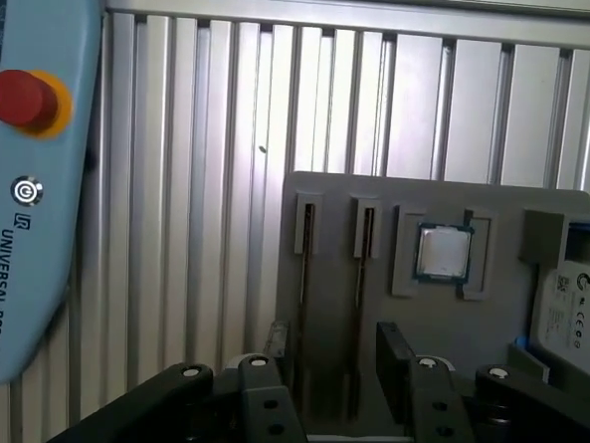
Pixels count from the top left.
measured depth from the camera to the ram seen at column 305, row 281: 26 cm
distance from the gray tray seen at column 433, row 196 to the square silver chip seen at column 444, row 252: 4 cm
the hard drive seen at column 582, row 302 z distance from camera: 21 cm
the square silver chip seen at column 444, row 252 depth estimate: 25 cm
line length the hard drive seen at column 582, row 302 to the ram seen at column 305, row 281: 16 cm
